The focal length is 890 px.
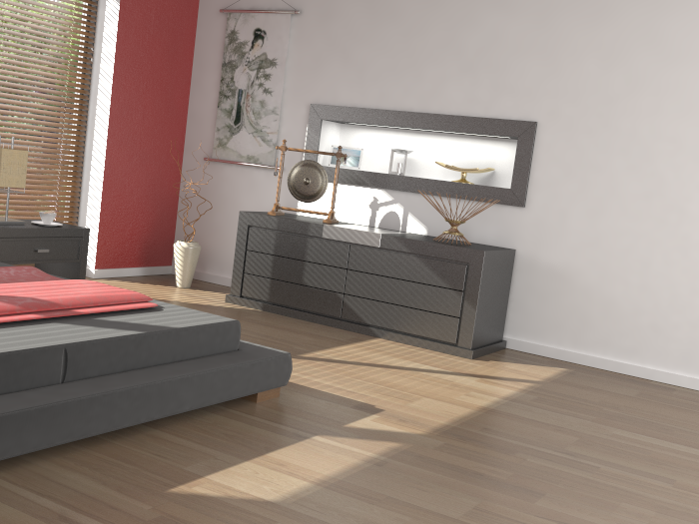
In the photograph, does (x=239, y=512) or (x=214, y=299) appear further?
(x=214, y=299)

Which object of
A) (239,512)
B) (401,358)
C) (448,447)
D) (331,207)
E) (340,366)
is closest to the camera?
(239,512)

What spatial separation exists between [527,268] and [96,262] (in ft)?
9.54

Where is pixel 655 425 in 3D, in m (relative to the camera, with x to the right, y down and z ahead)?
(1.36, 0.73, 3.99)

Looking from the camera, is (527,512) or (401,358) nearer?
(527,512)

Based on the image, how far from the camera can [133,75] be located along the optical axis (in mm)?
6088

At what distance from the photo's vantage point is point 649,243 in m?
5.01

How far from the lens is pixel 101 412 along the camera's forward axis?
2710mm

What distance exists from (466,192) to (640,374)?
1479 millimetres

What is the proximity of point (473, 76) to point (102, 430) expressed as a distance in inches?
141

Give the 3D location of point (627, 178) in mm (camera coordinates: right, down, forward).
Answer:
(1564, -472, 5055)

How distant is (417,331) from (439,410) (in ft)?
4.51

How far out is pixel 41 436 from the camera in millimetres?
2516

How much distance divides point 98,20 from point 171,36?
57 centimetres

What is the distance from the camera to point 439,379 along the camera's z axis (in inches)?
171

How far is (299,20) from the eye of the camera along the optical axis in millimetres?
6118

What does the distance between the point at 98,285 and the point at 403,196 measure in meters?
2.60

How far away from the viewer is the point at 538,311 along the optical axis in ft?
17.5

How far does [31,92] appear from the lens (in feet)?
18.4

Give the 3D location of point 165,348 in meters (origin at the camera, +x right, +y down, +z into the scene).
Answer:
(-0.66, 0.31, 3.16)

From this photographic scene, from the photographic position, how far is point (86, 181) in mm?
6078

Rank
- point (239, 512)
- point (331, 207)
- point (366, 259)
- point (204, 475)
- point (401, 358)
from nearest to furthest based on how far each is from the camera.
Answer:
point (239, 512) < point (204, 475) < point (401, 358) < point (366, 259) < point (331, 207)

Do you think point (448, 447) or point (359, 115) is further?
point (359, 115)
